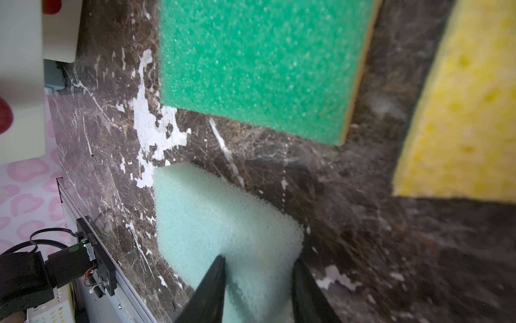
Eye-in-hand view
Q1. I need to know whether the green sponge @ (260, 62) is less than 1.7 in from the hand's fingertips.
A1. No.

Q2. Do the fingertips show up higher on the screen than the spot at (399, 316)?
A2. Yes.

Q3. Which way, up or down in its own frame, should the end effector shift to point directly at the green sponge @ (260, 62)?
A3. Up.

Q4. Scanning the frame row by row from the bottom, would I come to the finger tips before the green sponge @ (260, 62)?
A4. Yes.

